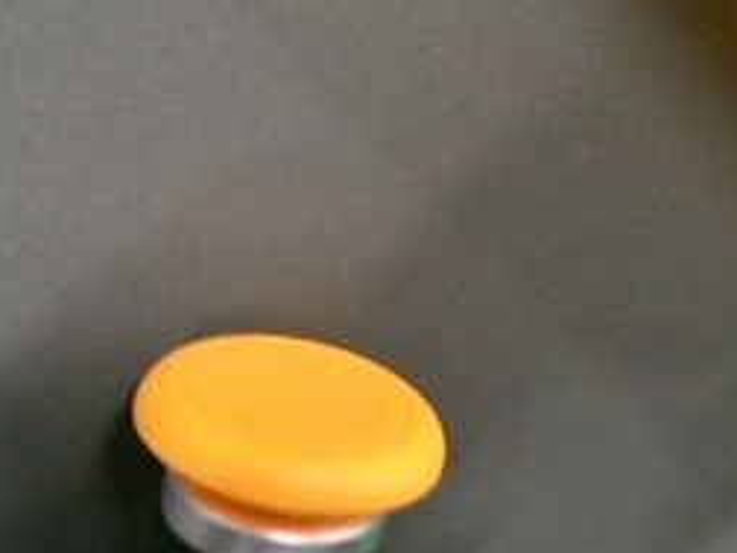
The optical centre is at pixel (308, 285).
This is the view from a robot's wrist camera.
Identify the yellow button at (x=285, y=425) and give its position relative to the camera as x, y, z in centimeters, using the axes x right, y down, z forward.
[-0.3, 1.7, 13.7]
